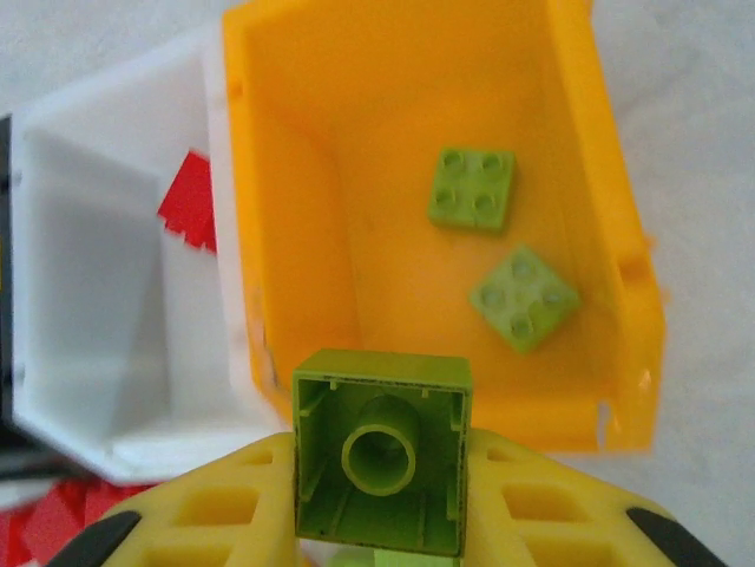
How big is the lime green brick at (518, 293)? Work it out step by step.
Real size ~ 3.2 cm
Edges: (495, 270), (555, 330)
Apparent size = sqrt((555 - 495)**2 + (330 - 270)**2) = 85 px
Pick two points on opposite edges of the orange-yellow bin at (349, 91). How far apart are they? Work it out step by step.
Real size ~ 12.2 cm
Edges: (240, 225), (639, 225)
Apparent size = 639 - 240 = 399 px
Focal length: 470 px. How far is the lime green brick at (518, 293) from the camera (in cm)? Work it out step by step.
Distance from the camera = focal length * real size / apparent size = 470 * 3.2 / 85 = 17.7 cm
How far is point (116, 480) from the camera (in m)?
0.23
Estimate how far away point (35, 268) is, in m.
0.20
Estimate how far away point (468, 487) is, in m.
0.07
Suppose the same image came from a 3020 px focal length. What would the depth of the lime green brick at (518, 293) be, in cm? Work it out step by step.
Distance from the camera = focal length * real size / apparent size = 3020 * 3.2 / 85 = 113.7 cm
